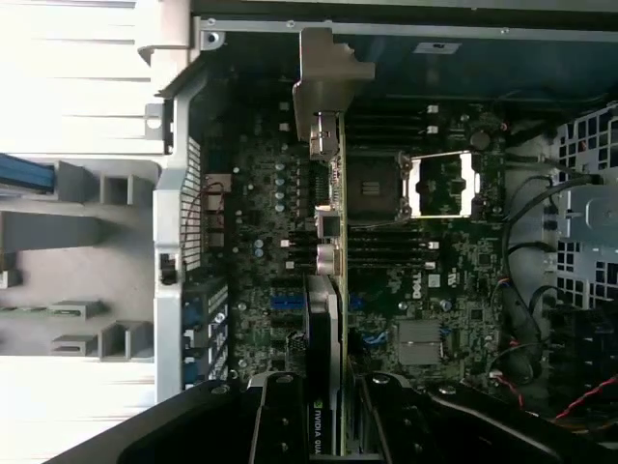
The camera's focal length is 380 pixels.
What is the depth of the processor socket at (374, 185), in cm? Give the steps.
Actual span ≈ 6.4 cm
Opposite edges: (374, 158), (374, 220)
Span in pixels = 220 − 158 = 62 px
Depth = focal length × actual span ÷ span in pixels = 380 × 6.4 ÷ 62 = 39.2 cm
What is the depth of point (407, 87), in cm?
36.0
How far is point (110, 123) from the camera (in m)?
0.40
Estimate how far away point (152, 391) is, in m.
0.40
